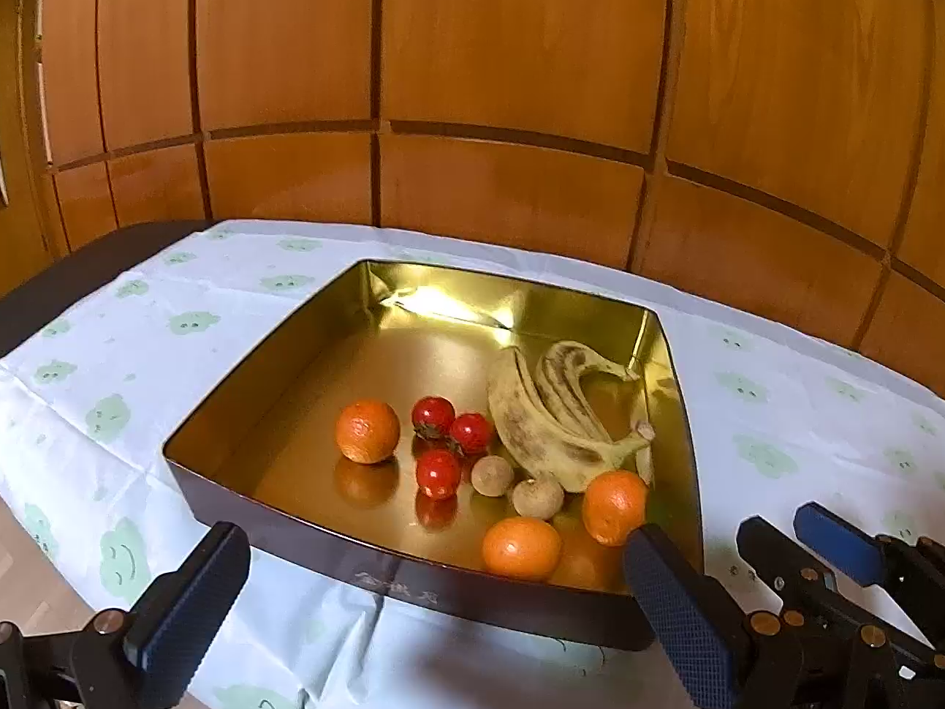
Operator: Is the red tomato seen at (437, 471) over 11 mm across? Reply YES or NO.
Robot: YES
Operator: quick depth q: does the gold tray seen at (396, 333) need to go farther from the cam or closer to the cam to get to the red tomato seen at (437, 471)?
Robot: Closer
Operator: Take the red tomato seen at (437, 471) as the reference point: in the frame, is the gold tray seen at (396, 333) up or down from it?
Robot: Up
